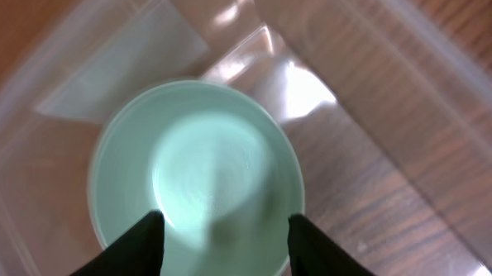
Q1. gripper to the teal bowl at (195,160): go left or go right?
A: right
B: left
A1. B

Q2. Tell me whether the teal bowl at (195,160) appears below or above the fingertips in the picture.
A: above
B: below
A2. A

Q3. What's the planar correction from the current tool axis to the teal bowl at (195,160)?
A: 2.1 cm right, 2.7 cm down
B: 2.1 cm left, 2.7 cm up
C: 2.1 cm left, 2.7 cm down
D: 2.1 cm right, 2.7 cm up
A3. C

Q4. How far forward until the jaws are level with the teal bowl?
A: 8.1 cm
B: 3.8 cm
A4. A

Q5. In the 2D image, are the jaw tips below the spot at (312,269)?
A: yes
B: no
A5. B

